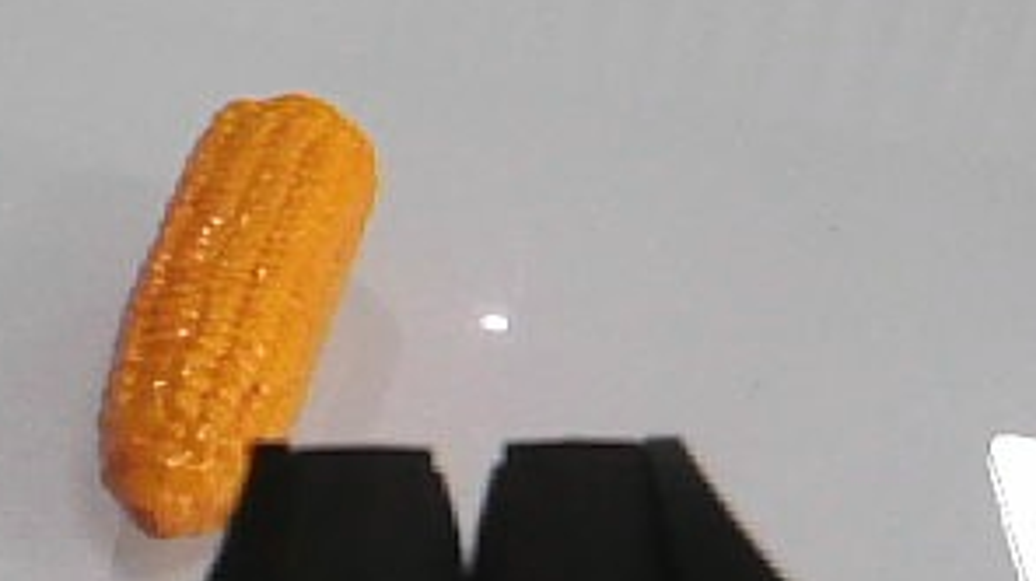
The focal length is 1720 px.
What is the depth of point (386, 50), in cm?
55.1
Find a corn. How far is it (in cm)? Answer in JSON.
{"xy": [232, 309], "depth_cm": 35.7}
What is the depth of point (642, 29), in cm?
59.4
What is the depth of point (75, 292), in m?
0.417
